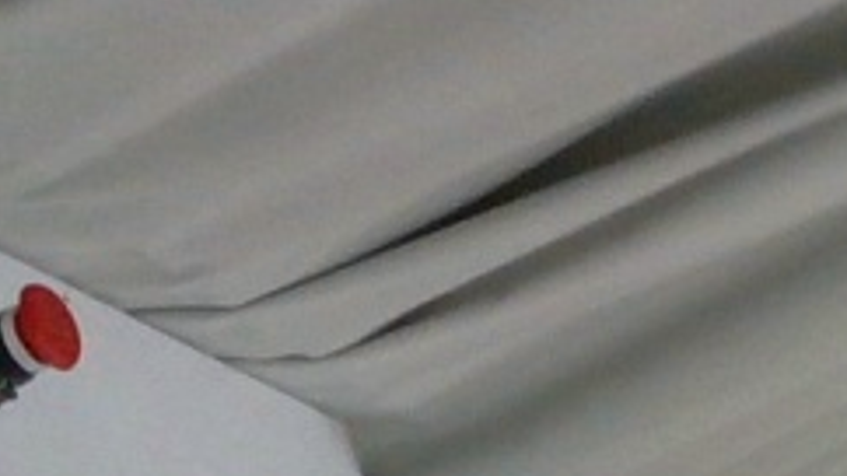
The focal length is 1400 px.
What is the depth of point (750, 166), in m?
0.860
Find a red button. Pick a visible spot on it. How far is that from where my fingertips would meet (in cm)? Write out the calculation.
Where the fingertips would meet: at (513, 394), depth ≈ 10.2 cm
Red button: at (50, 334), depth ≈ 56.0 cm
Ahead = object depth − fingertip depth = 56.0 − 10.2 = 45.8 cm
Right of the fingertips ≈ -14.5 cm
Down from the fingertips ≈ 7.3 cm
Straight-line distance = √(ahead² + right² + down²) = √(45.8² + (-14.5)² + 7.3²) = 48.6 cm
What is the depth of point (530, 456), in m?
1.060
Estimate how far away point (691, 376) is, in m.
1.031
